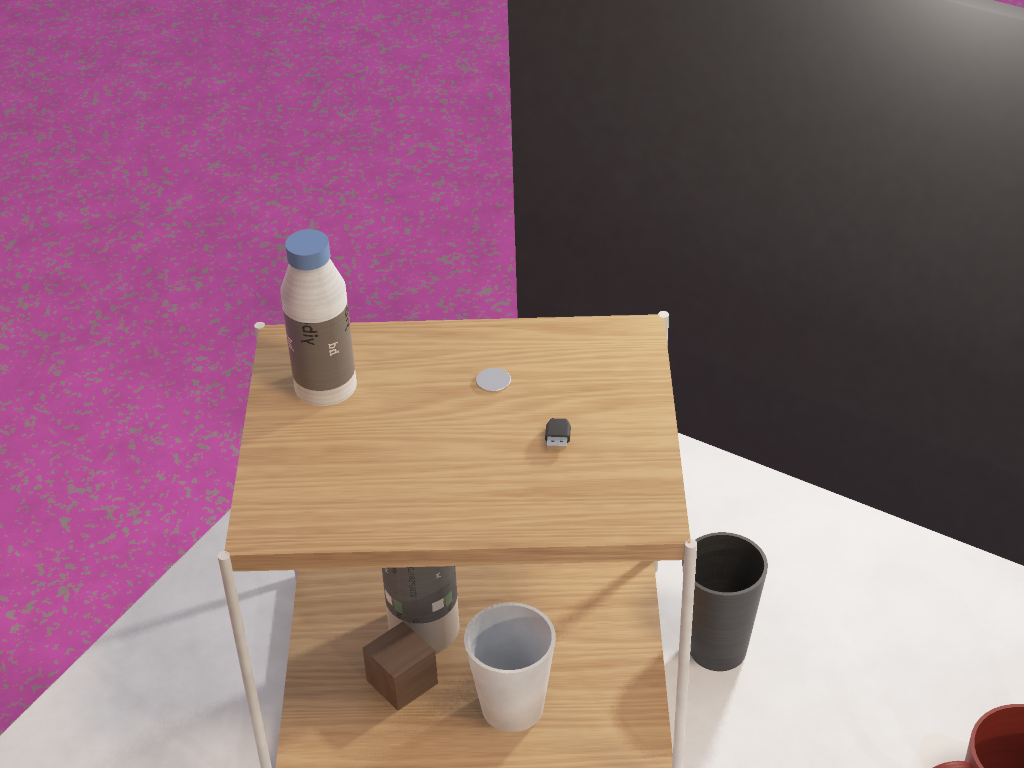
Test: the bottle @ [317, 322] width greater than 0.02 metres? Write 1 for yes and 0 for no. Answer: 1
distance camera the block
Measure in metres. Answer: Roughly 1.38 metres
width of the block in metres? Answer: Roughly 0.06 metres
